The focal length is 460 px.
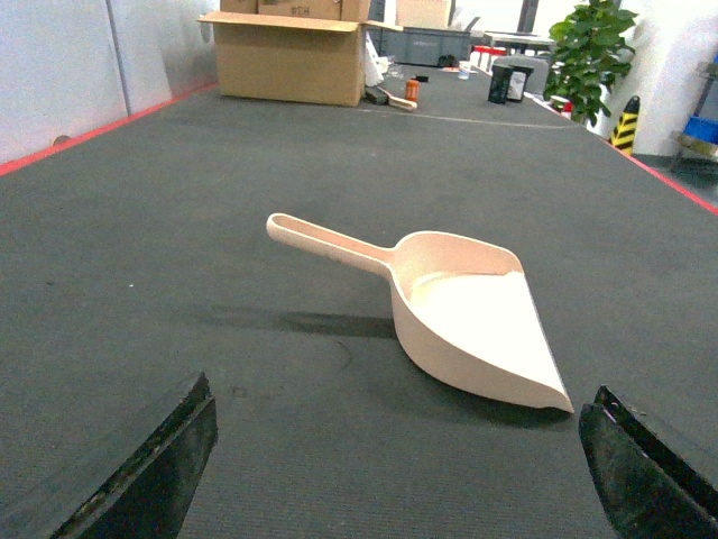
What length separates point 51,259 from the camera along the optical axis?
0.547 meters

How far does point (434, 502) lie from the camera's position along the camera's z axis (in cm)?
29.5

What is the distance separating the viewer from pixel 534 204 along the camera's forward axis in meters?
0.798

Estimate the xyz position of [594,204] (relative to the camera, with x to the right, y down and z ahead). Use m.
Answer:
(0.396, -0.134, 0.802)

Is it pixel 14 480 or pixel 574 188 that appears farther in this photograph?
pixel 574 188

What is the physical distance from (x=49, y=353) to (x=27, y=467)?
0.424ft

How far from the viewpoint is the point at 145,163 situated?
915 millimetres

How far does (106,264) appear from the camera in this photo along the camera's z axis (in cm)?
54.0

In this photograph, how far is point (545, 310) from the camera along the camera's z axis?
19.29 inches

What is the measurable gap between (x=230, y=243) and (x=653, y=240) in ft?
2.002

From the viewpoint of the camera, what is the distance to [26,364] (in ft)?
1.255

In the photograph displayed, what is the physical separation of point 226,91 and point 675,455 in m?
1.634

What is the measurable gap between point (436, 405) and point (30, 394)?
0.321m

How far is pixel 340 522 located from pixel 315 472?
40mm

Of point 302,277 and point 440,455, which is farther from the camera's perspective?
point 302,277

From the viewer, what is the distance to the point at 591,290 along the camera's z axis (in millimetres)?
532

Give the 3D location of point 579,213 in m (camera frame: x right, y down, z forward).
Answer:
(0.352, -0.112, 0.763)

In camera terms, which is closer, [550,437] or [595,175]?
[550,437]

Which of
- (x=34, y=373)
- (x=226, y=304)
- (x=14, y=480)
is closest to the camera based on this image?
(x=14, y=480)

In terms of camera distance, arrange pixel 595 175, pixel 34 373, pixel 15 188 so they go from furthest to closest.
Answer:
pixel 595 175 → pixel 15 188 → pixel 34 373

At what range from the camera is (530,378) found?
355 mm

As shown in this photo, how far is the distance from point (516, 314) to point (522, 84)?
155.2 cm

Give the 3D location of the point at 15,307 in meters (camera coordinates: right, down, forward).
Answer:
(-0.366, 0.028, 0.459)
